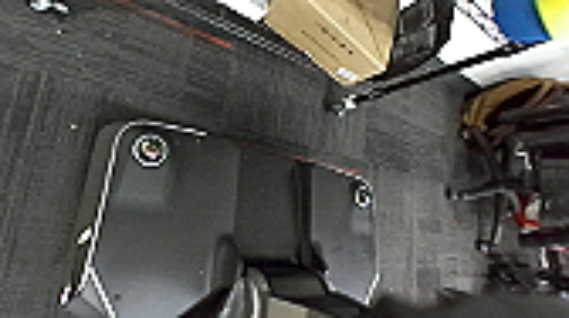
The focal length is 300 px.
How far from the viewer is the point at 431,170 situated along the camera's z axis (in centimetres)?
154.0

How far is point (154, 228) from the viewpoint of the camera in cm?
50.3

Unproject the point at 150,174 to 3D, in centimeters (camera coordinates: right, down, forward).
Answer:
(-22.1, 1.2, 51.7)

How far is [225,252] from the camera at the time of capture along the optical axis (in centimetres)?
55.1

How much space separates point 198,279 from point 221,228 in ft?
0.319

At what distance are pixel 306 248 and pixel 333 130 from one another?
1.955ft

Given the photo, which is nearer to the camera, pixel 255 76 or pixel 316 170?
pixel 316 170

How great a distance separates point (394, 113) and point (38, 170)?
131.0 centimetres

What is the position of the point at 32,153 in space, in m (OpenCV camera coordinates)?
(-0.530, -0.029, 0.643)

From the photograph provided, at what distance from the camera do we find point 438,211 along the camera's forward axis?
61.08 inches

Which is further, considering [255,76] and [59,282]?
[255,76]

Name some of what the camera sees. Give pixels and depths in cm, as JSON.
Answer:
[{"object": "brown cardboard box", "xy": [340, 32], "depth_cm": 72.2}, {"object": "floor", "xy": [252, 89], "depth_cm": 97.2}]

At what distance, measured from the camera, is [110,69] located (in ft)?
2.432

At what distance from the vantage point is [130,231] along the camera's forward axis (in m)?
0.482

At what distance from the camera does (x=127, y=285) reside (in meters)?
0.465

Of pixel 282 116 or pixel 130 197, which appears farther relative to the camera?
pixel 282 116

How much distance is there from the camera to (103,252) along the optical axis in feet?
1.497

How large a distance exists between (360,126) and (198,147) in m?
0.842
